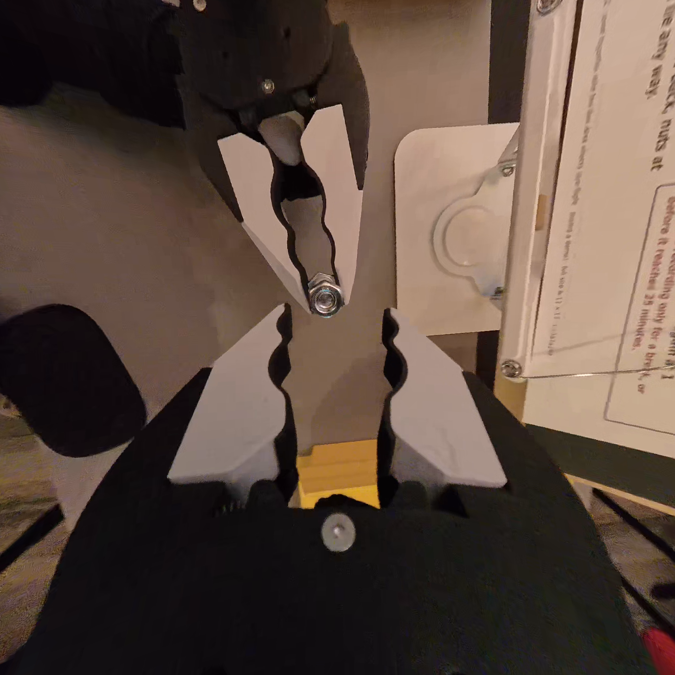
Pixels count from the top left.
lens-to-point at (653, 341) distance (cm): 15.0
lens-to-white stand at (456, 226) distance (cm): 32.0
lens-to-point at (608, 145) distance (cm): 14.5
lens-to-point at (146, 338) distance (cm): 34.4
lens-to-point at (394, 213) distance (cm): 32.4
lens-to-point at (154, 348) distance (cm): 34.7
